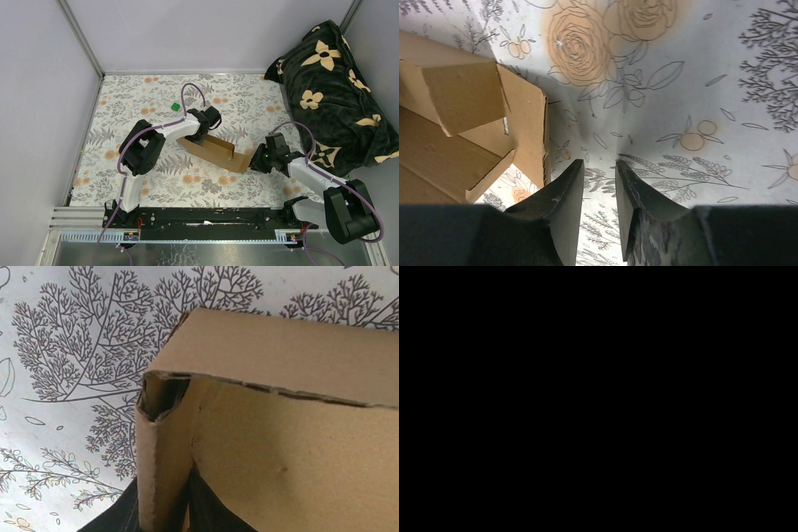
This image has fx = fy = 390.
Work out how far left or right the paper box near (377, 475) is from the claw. 6.7 cm right.
